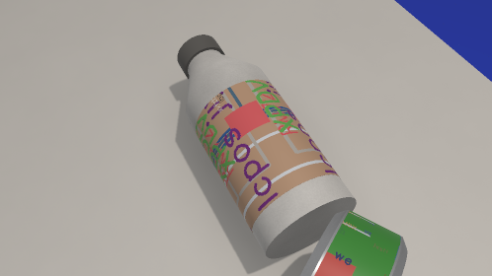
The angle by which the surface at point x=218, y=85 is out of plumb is 73 degrees.
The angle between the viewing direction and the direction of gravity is 34 degrees.
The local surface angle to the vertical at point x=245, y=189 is 32 degrees.
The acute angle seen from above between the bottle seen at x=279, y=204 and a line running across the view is 62 degrees.
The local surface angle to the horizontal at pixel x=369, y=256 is 16 degrees.
